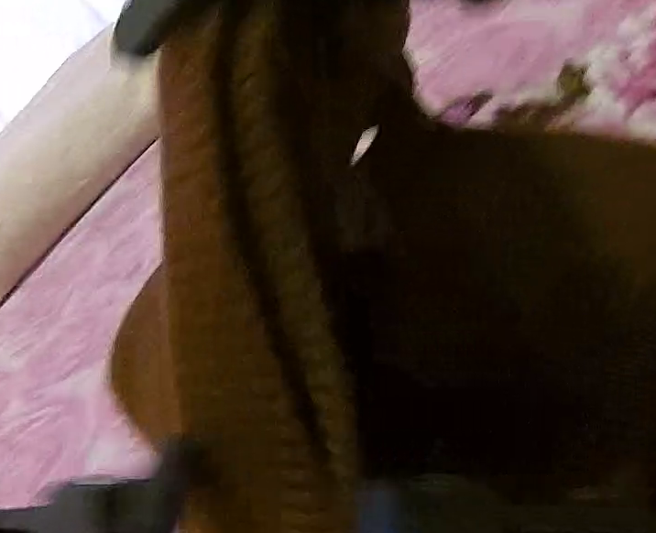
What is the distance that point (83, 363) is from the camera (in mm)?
483

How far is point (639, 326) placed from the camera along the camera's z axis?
0.188 m

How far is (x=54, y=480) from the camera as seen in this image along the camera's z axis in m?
0.382

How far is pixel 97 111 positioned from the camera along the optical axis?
79.5cm

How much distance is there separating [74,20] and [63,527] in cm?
203.5

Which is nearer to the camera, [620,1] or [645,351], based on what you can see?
[645,351]

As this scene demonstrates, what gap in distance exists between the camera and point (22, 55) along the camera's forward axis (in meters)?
1.761

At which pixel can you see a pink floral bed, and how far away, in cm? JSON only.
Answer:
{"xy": [26, 360], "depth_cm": 55.8}

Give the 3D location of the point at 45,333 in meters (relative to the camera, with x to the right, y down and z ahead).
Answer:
(-0.255, 0.061, 0.576)

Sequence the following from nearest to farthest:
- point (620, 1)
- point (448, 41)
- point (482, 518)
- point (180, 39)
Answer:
point (482, 518) < point (180, 39) < point (620, 1) < point (448, 41)

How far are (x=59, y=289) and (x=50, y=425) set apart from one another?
234 mm

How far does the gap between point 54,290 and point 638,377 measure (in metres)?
0.590

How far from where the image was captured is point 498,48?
0.449m

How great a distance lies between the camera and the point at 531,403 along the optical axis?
7.73 inches

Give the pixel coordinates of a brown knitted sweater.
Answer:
[273,287]

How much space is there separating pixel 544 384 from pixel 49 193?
2.254 ft

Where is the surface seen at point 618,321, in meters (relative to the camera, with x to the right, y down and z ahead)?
(0.088, 0.016, 0.191)

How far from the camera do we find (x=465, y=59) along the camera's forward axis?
0.472 metres
